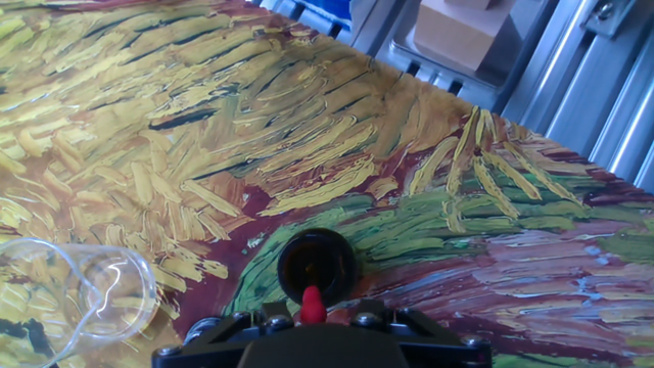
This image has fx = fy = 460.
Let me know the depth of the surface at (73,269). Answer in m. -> That's 0.403 m.
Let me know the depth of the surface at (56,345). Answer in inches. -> Looks like 15.5 in.
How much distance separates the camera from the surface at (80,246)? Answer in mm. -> 407 mm or so.
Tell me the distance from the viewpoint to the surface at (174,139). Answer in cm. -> It's roughly 41.6 cm from the lens.
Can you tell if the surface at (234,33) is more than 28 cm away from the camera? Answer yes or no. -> Yes
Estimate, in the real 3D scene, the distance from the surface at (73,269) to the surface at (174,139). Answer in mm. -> About 142 mm.
